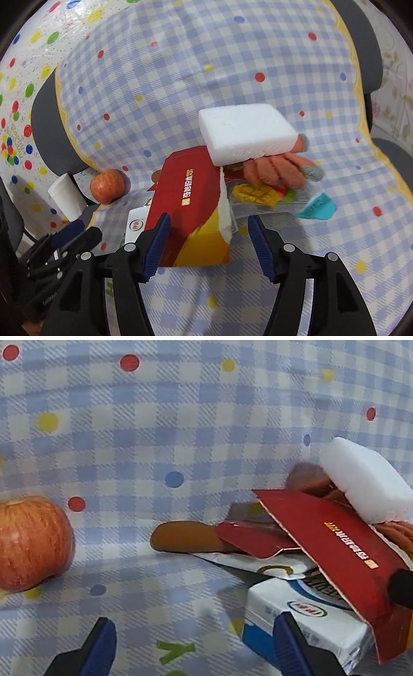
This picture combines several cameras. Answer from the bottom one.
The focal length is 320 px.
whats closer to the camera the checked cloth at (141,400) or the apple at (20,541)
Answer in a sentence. For the checked cloth at (141,400) versus the apple at (20,541), closer to the camera is the apple.
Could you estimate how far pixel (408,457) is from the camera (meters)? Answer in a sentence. The distance from the camera to pixel (408,457) is 0.350 m.
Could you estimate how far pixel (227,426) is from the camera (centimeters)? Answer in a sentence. Relative to the camera, pixel (227,426) sits at a depth of 25.4 cm.
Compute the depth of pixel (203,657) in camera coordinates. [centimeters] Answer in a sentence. Measured from the camera, pixel (203,657) is 17.6 cm away.
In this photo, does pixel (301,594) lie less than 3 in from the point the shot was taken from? Nope
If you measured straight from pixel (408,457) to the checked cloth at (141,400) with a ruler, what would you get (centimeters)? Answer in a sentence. The distance separating pixel (408,457) and the checked cloth at (141,400) is roughly 32.9 cm.
